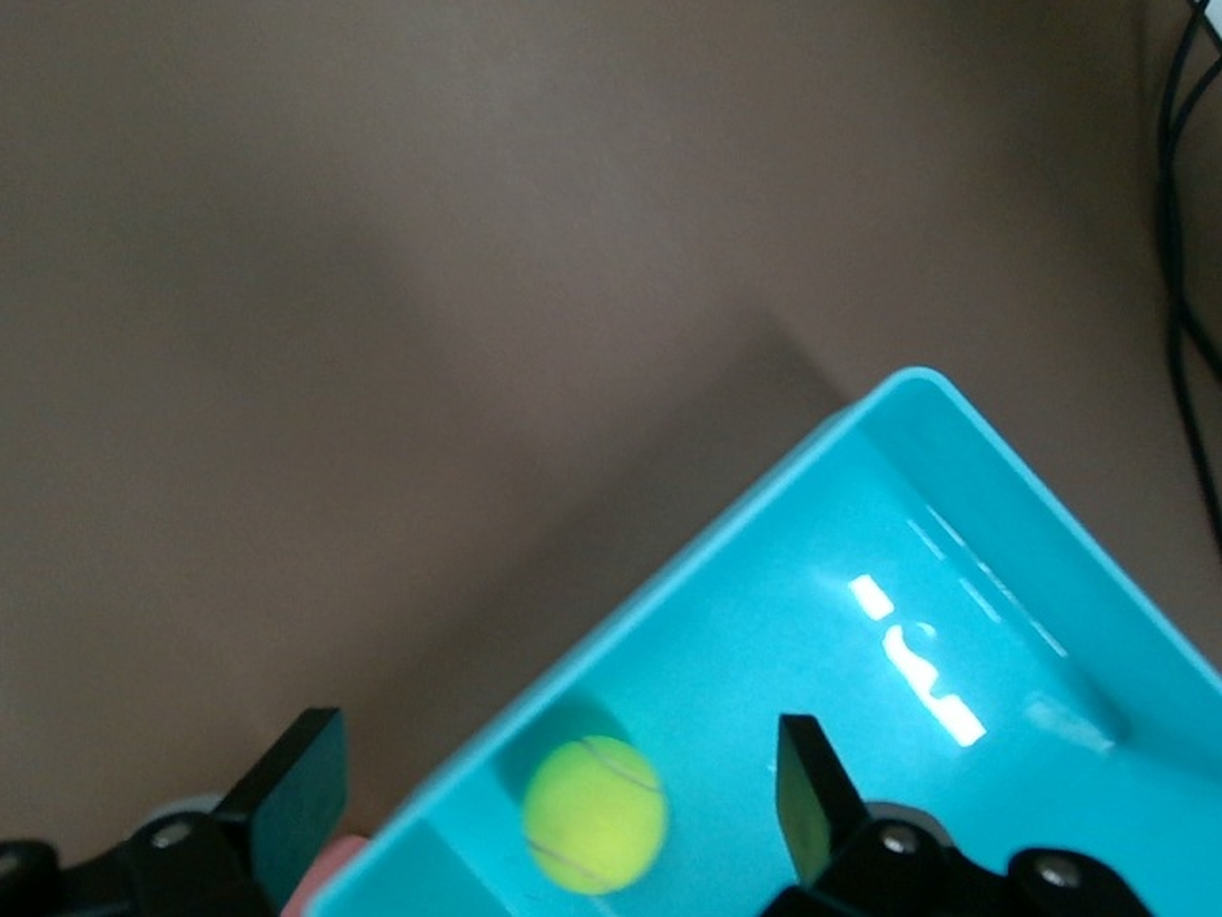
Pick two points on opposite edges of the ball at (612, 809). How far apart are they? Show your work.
Actual size ≈ 6.3 cm
Edge pixels: (527, 838), (662, 793)
Size in pixels = √((662 - 527)² + (838 - 793)²) = 142 px
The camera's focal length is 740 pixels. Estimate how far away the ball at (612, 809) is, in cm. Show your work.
Depth = focal length · actual size / size in pixels = 740 · 6.3 / 142 = 32.8 cm
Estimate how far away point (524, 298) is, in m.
0.36
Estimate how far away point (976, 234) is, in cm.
35.5
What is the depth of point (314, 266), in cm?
35.6
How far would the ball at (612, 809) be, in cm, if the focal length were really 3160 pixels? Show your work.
Depth = focal length · actual size / size in pixels = 3160 · 6.3 / 142 = 140.2 cm
